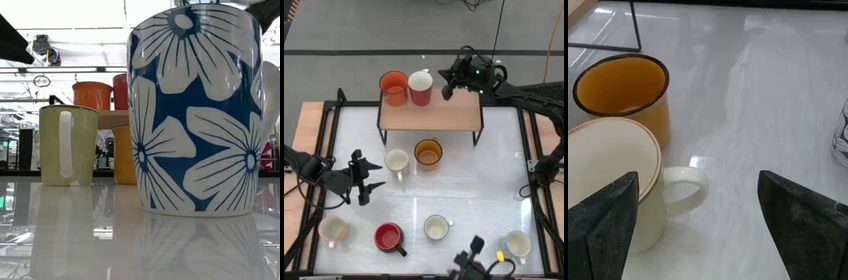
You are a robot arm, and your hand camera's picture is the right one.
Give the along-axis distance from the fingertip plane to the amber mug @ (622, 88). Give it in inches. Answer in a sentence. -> The forward distance from the fingertips along the approach axis to the amber mug @ (622, 88) is 10.2 inches.
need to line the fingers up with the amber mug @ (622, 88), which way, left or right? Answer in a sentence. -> Relative to the end effector, the amber mug @ (622, 88) falls on the left.
